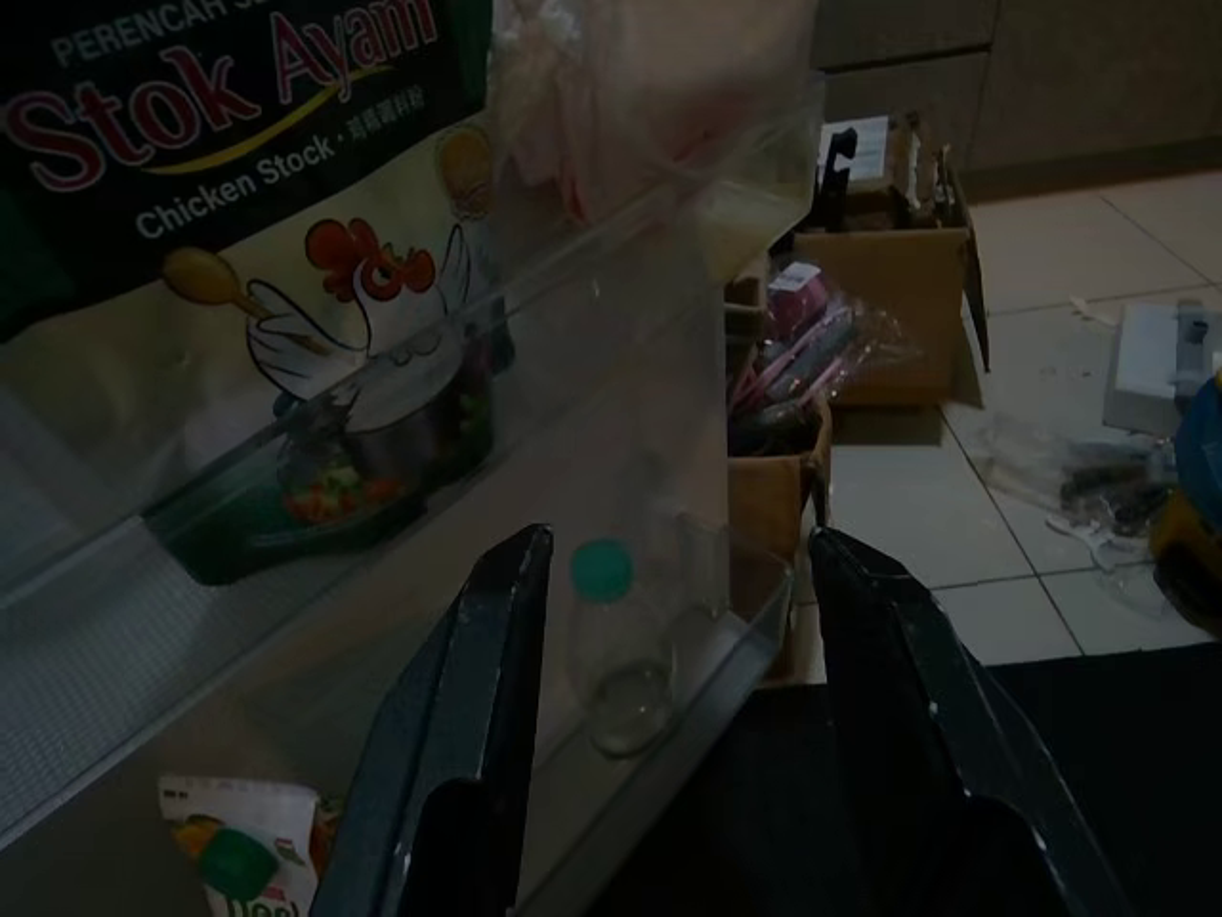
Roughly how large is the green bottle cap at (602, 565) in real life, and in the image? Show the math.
True size: about 3.1 cm
Opposite edges: (602, 539), (602, 600)
Size in the image = 600 - 539 = 61 px
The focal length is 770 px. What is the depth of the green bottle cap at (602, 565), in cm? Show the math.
Depth = focal length * true size / size in the image = 770 * 3.1 / 61 = 39.1 cm
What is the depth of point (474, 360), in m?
0.235
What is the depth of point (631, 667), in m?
0.429
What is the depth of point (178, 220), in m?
0.158
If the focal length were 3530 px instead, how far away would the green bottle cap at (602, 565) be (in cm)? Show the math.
Depth = focal length * true size / size in the image = 3530 * 3.1 / 61 = 179.4 cm
